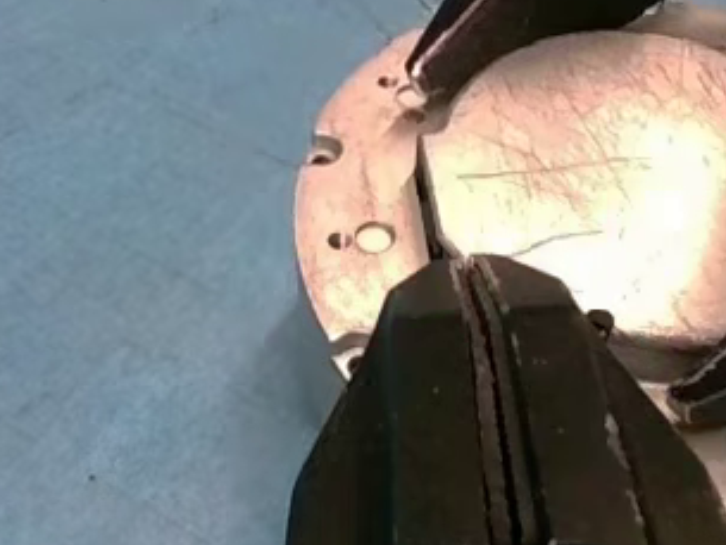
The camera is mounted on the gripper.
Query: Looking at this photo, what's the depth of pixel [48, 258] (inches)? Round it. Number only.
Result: 7
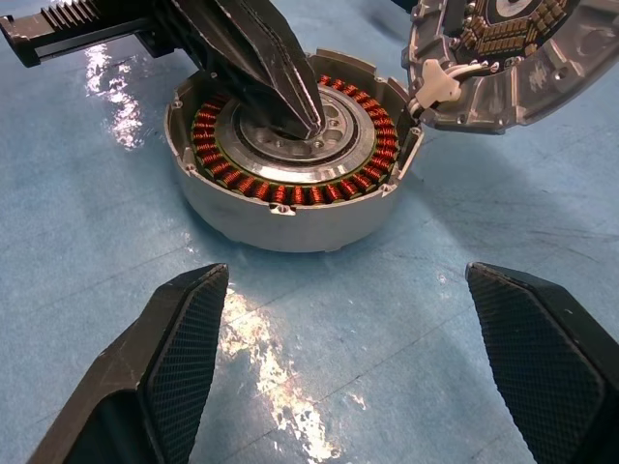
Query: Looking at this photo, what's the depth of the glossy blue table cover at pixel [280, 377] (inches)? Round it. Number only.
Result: 5
